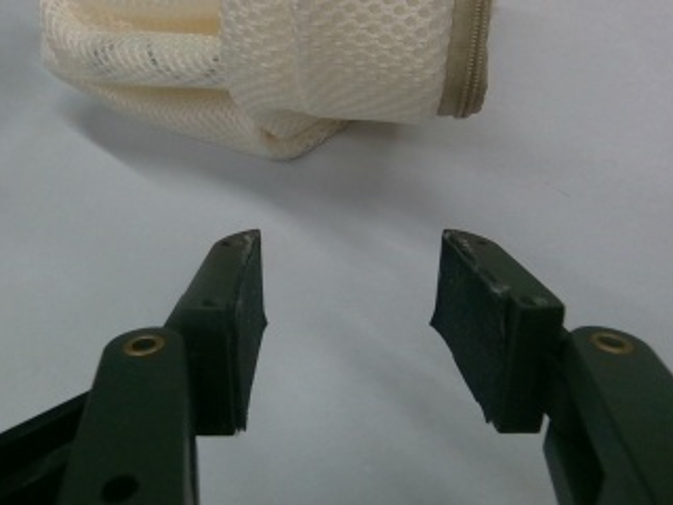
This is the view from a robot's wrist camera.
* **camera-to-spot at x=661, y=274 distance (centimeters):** 15.2
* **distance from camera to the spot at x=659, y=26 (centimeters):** 21.0
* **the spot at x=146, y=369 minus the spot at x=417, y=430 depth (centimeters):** -7.6
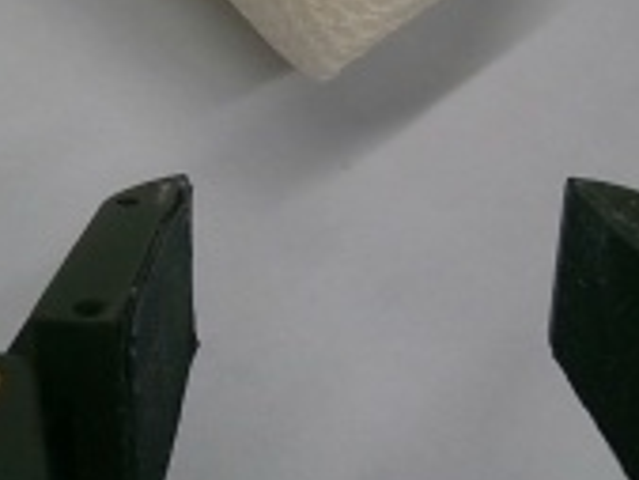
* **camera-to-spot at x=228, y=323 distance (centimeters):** 15.9
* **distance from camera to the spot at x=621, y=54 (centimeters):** 22.0
